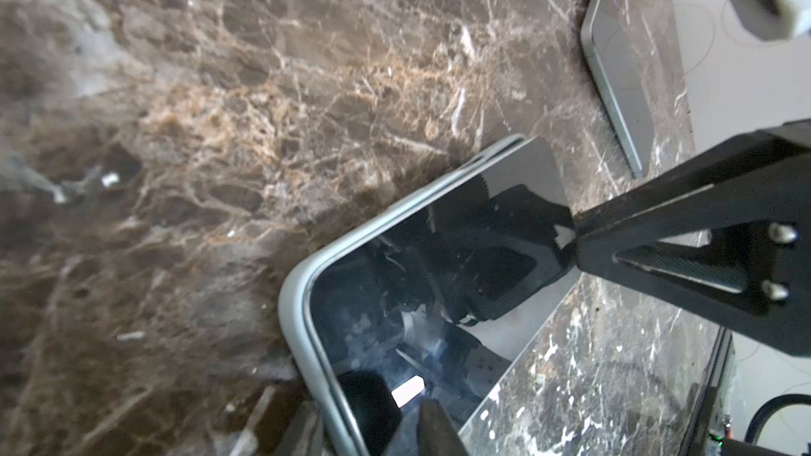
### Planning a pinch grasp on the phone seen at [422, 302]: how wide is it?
roughly 7.6 cm

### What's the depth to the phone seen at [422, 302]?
roughly 11.0 cm

